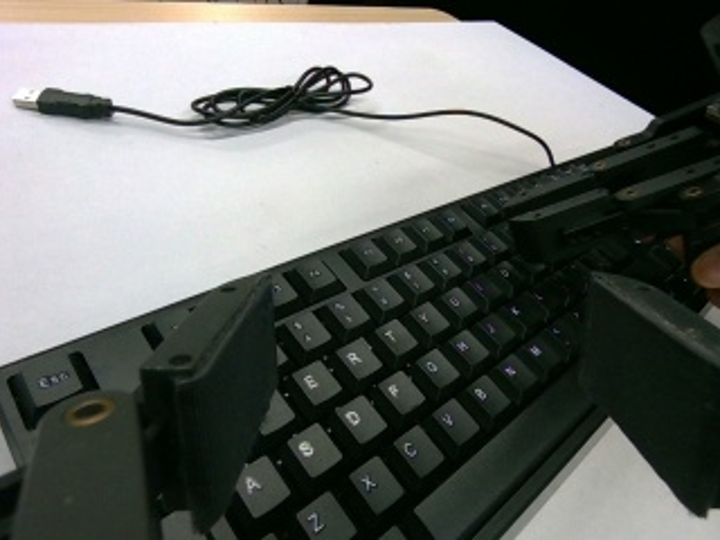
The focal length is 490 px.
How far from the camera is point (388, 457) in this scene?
16.2cm

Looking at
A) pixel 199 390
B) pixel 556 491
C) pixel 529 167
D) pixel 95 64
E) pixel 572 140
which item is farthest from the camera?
pixel 572 140

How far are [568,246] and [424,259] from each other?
6.7cm

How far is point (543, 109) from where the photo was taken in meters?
0.454

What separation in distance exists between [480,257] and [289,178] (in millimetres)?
114

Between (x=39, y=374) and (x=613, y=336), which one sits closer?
(x=613, y=336)

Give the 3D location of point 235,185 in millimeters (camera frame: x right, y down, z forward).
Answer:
(-65, -44, 260)

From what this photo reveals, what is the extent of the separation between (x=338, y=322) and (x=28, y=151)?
0.176 meters

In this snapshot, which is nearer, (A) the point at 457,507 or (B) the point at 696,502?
(B) the point at 696,502

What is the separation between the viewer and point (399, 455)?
0.160m

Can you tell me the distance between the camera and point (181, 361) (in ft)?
0.235

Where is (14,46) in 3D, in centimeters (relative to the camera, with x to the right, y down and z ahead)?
(-20.8, -13.6, 30.5)

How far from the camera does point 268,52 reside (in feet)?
1.275

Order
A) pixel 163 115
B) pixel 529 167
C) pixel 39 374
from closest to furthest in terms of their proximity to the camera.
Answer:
pixel 39 374
pixel 163 115
pixel 529 167

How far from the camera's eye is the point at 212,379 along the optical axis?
7.2 centimetres

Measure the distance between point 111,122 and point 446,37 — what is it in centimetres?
39.4

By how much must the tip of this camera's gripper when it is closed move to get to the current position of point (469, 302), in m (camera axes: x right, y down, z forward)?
(0.032, 0.008, 0.106)

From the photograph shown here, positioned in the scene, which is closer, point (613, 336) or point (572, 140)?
point (613, 336)

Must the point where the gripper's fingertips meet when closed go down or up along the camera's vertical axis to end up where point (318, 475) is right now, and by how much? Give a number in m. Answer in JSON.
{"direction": "down", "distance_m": 0.056}

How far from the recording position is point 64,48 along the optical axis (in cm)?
31.8

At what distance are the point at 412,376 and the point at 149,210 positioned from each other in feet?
0.472

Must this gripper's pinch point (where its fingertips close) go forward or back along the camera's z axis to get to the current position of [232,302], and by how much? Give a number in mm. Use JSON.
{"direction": "back", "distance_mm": 23}

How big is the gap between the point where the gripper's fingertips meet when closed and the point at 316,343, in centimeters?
8.0

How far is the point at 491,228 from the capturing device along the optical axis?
268mm

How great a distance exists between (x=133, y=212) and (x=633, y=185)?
0.217 metres

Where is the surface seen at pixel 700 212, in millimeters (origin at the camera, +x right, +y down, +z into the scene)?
(128, -21, 174)

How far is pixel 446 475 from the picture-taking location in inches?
6.47
